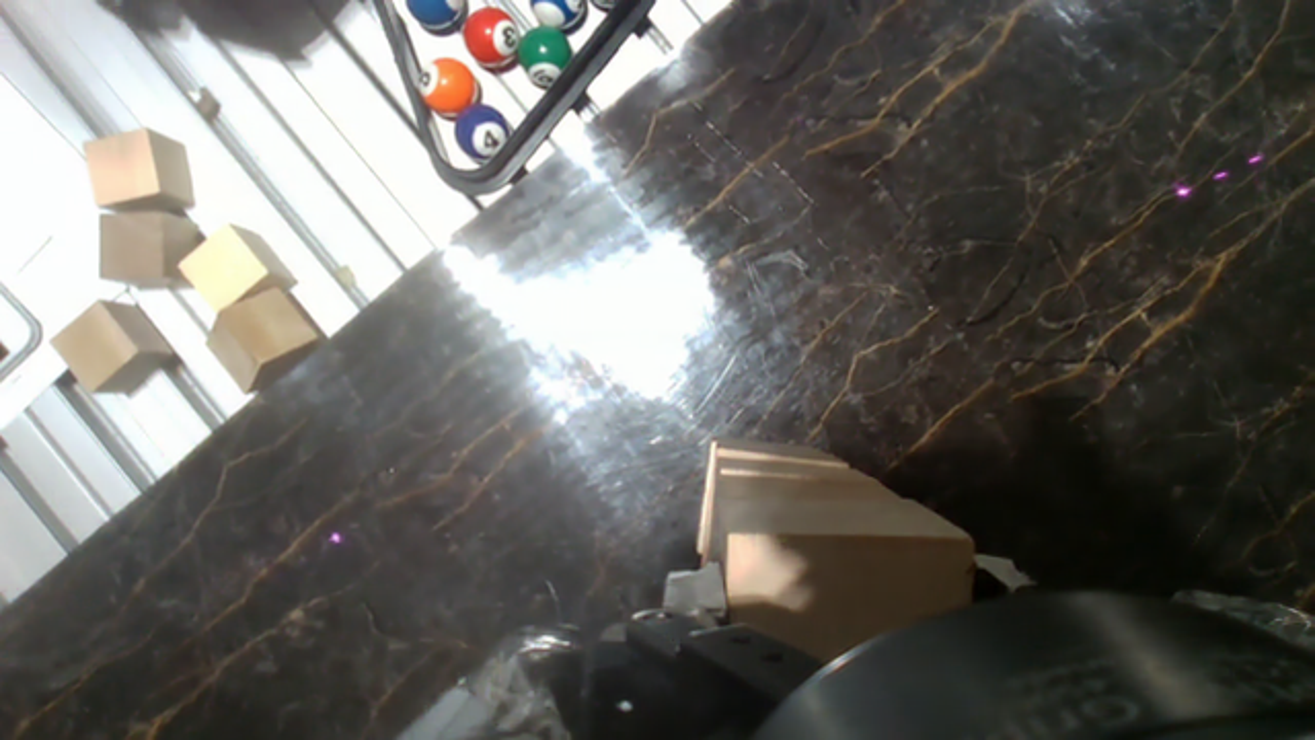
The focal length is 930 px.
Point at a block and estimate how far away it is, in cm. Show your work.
Pixel: (138, 167)
Endpoints: (132, 133), (144, 206)
Span in the image = √((144 - 132)² + (206 - 133)²) = 74 px
Physical span ≈ 3.2 cm
Depth = focal length · physical span / span in the image = 930 · 3.2 / 74 = 40.2 cm
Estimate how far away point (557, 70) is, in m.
0.424
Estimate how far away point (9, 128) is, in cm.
44.1
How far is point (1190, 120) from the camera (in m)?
0.431
